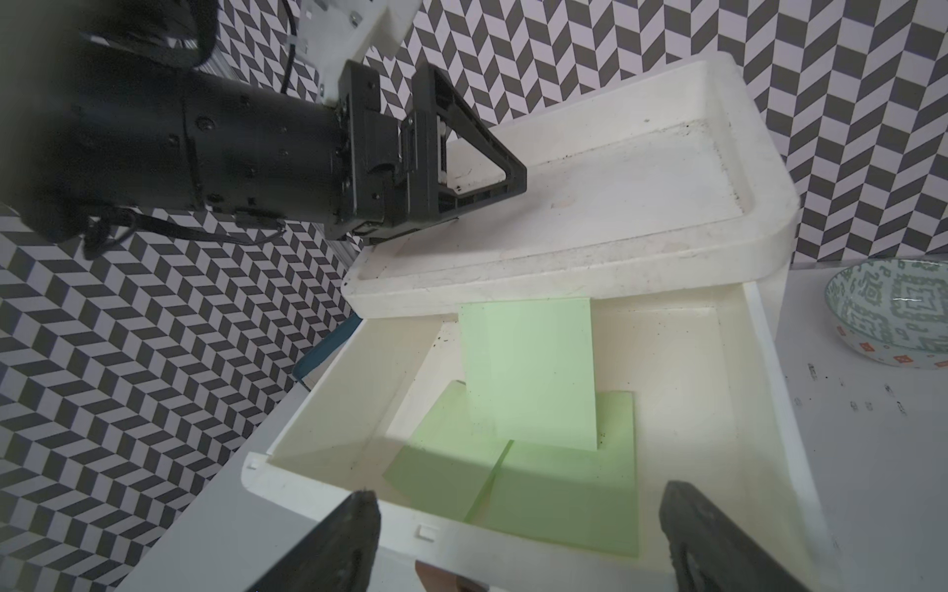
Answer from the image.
* **the open drawer located at column 287, row 473 left/right of gripper:** Left
* **the leaning sheet located at column 528, row 369 forward offset from the jaw tips along the tool axis:** 97 millimetres
* **the leaning sheet located at column 528, row 369 offset from gripper (L/R):** 16 millimetres right
* **the open drawer located at column 287, row 473 distance to camera:** 177 millimetres
